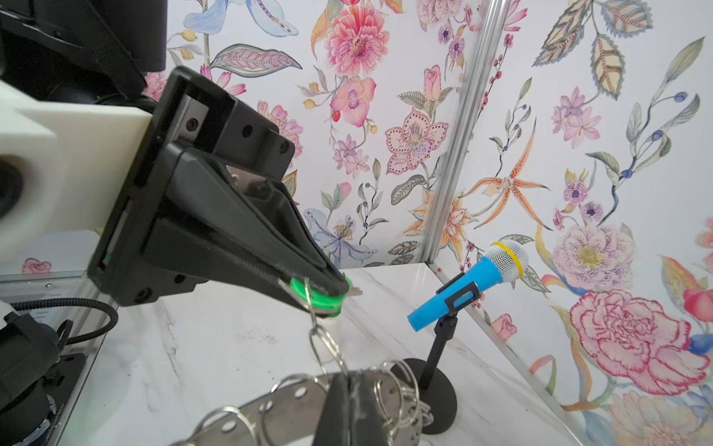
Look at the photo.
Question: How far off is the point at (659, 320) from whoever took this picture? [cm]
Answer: 44cm.

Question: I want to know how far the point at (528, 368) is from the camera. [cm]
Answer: 62cm.

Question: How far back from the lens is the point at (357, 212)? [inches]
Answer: 30in.

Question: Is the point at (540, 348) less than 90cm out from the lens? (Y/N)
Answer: Y.

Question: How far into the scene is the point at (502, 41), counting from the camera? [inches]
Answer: 26in.

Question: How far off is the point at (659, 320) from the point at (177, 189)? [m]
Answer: 0.60m.

